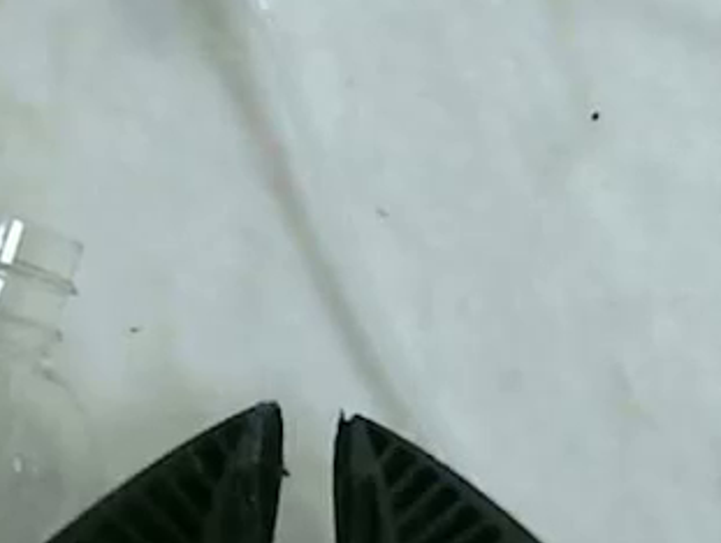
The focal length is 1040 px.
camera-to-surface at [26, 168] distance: 16.3 cm
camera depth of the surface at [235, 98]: 16.4 cm
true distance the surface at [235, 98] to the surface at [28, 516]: 7.1 cm
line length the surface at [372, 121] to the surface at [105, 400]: 5.9 cm
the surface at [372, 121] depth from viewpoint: 16.2 cm
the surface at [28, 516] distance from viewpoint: 15.3 cm
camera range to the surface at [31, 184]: 16.2 cm
